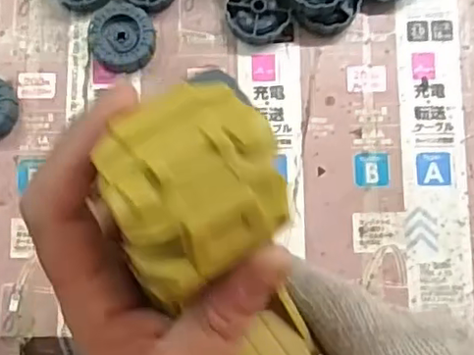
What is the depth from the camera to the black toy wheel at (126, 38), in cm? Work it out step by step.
Opposite edges: (121, 1), (121, 74)
Real size across the line of sight ≈ 4.3 cm
Size in the image = 74 − 1 = 73 px
Focal length ≈ 610 px
Depth = focal length × real size / size in the image = 610 × 4.3 / 73 = 35.9 cm
